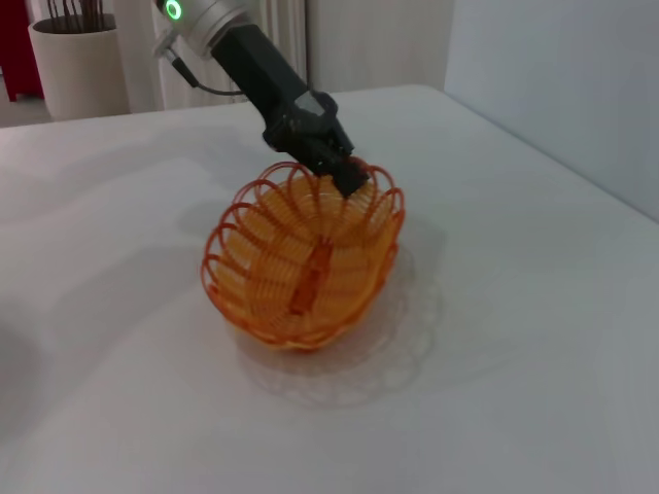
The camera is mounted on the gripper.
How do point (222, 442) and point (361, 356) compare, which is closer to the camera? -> Point (222, 442).
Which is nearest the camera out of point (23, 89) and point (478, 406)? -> Point (478, 406).
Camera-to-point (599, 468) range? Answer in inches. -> Around 12.3 inches.
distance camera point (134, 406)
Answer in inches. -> Around 13.6 inches.
